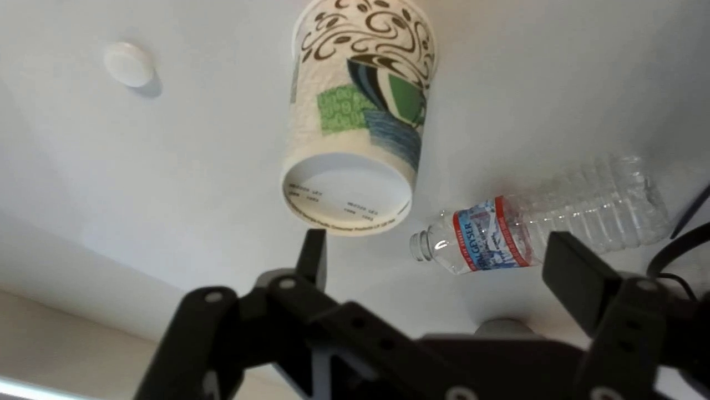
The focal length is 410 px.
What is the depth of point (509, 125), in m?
0.284
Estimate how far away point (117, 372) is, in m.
0.652
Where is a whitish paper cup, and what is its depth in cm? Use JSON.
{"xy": [363, 39], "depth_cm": 19.3}
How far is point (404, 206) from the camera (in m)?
0.185
